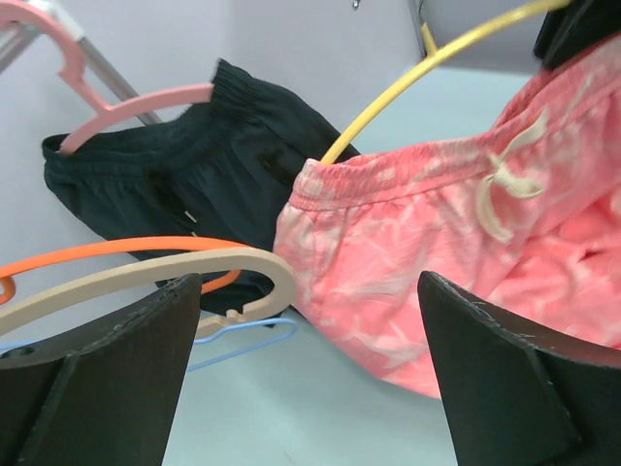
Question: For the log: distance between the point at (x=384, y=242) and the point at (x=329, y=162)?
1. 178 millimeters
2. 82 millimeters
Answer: 2.

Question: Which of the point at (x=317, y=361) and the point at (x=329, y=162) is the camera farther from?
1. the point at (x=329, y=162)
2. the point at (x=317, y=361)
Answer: 2.

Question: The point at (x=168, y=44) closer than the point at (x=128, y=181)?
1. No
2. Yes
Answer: 1.

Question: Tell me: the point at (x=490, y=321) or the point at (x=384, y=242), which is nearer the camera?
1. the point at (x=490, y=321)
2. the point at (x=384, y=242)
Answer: 1.

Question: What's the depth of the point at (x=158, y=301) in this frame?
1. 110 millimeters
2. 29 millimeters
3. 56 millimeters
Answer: 1.

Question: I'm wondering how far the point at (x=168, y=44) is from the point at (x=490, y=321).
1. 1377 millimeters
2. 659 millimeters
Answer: 2.

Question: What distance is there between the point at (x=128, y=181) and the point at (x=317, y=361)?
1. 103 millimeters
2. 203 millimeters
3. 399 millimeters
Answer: 3.

